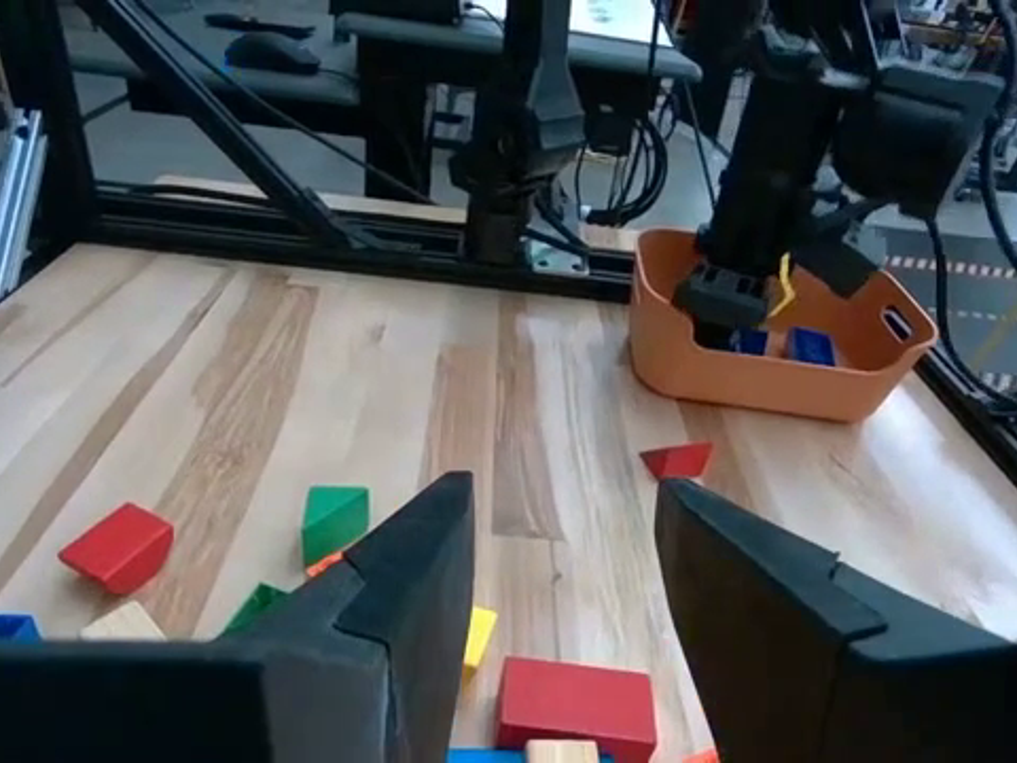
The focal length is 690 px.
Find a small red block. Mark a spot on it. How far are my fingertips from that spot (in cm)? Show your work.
Where the fingertips would meet: pixel (573, 504), depth ≈ 10.9 cm
Small red block: pixel (672, 463), depth ≈ 42.9 cm
Forward = object depth − fingertip depth = 42.9 − 10.9 = 32.0 cm
Right of the fingertips ≈ 9.3 cm
Down from the fingertips ≈ 2.9 cm
Straight-line distance = √(forward² + right² + down²) = √(32.0² + 9.3² + 2.9²) = 33.4 cm
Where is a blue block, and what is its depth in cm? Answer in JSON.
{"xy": [808, 342], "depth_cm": 54.6}
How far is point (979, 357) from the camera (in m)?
2.417
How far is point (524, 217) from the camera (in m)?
0.593
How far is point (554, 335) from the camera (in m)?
0.557
